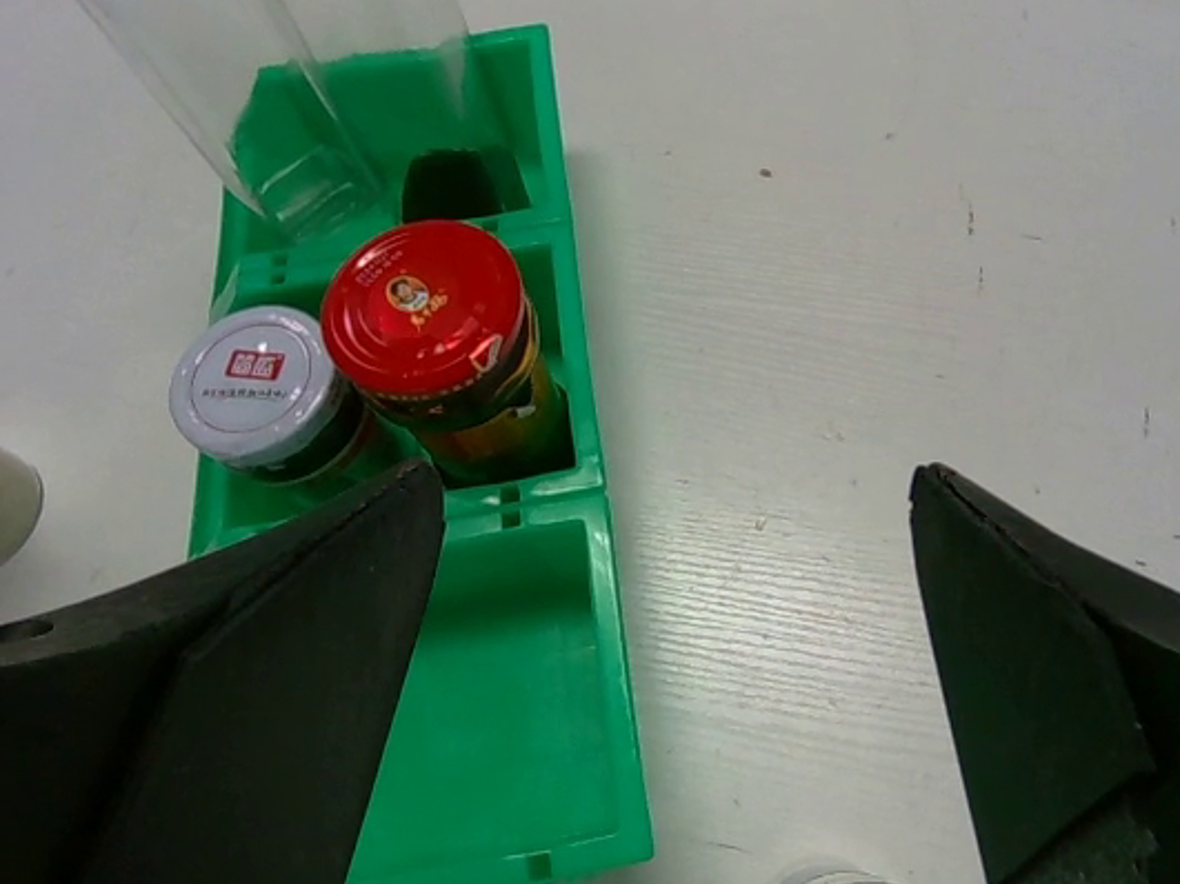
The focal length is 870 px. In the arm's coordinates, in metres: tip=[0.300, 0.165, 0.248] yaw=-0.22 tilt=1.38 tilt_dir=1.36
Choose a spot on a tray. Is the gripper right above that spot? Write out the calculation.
Tray: at (583, 709)
Going straight down, the gripper lands at: (722, 699)
Error right in the image ≈ -0.056 m
Error up in the image ≈ -0.004 m
Image right, in the arm's axes = (cos(yaw), sin(yaw)) = (cos(-0.22), sin(-0.22)) = (0.976, -0.218)
Image up, in the arm's axes = (-sin(yaw), cos(yaw)) = (0.218, 0.976)
Move = error right * image right + error up * image up = -0.056 * (0.976, -0.218) + (-0.004) * (0.218, 0.976) = (-0.056, 0.008) m
New position = tip + move = (0.300, 0.165) + (-0.056, 0.008) = (0.244, 0.173) m
Length of the move = sqrt((-0.056)^2 + 0.008^2) = 0.057 m
Lined up (within 0.02 m)? 0.057 >= 0.02, so no
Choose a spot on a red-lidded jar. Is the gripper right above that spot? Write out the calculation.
Red-lidded jar: at (425, 312)
Going straight down, the gripper lands at: (722, 699)
Error right in the image ≈ -0.091 m
Error up in the image ≈ 0.096 m
Image right, in the arm's axes = (cos(yaw), sin(yaw)) = (cos(-0.22), sin(-0.22)) = (0.976, -0.218)
Image up, in the arm's axes = (-sin(yaw), cos(yaw)) = (0.218, 0.976)
Move = error right * image right + error up * image up = -0.091 * (0.976, -0.218) + 0.096 * (0.218, 0.976) = (-0.068, 0.114) m
New position = tip + move = (0.300, 0.165) + (-0.068, 0.114) = (0.232, 0.279) m
Length of the move = sqrt((-0.068)^2 + 0.114^2) = 0.133 m
Lined up (within 0.02 m)? 0.133 >= 0.02, so no
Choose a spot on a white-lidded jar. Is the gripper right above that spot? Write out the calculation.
White-lidded jar: at (256, 385)
Going straight down, the gripper lands at: (722, 699)
Error right in the image ≈ -0.166 m
Error up in the image ≈ 0.092 m
Image right, in the arm's axes = (cos(yaw), sin(yaw)) = (cos(-0.22), sin(-0.22)) = (0.976, -0.218)
Image up, in the arm's axes = (-sin(yaw), cos(yaw)) = (0.218, 0.976)
Move = error right * image right + error up * image up = -0.166 * (0.976, -0.218) + 0.092 * (0.218, 0.976) = (-0.142, 0.126) m
New position = tip + move = (0.300, 0.165) + (-0.142, 0.126) = (0.158, 0.291) m
Length of the move = sqrt((-0.142)^2 + 0.126^2) = 0.190 m
Lined up (within 0.02 m)? 0.190 >= 0.02, so no
